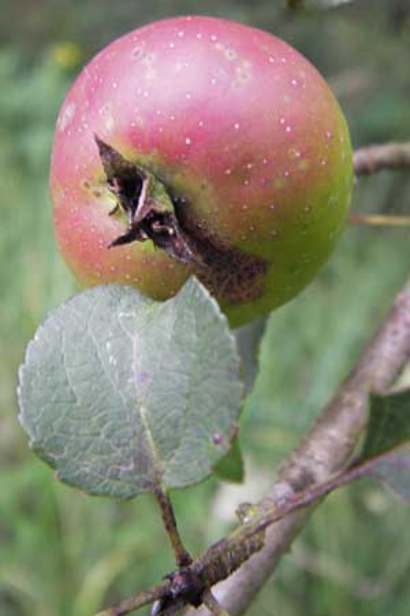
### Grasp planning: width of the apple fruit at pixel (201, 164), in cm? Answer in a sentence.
Width-wise, the apple fruit at pixel (201, 164) comes in at 3.9 cm.

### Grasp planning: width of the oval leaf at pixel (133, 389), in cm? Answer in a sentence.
Width-wise, the oval leaf at pixel (133, 389) comes in at 2.7 cm.

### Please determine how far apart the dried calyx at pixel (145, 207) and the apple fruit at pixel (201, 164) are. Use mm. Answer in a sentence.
The estimated distance from the apple fruit at pixel (201, 164) to the dried calyx at pixel (145, 207) is 9 mm.

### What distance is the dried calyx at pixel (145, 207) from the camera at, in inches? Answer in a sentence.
The dried calyx at pixel (145, 207) lies at roughly 6.9 in from the camera.

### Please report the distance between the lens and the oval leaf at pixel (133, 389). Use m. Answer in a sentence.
Relative to the camera, the oval leaf at pixel (133, 389) sits at a depth of 0.171 m.

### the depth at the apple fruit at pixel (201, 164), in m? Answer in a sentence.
The camera sees the apple fruit at pixel (201, 164) at a depth of 0.178 m.

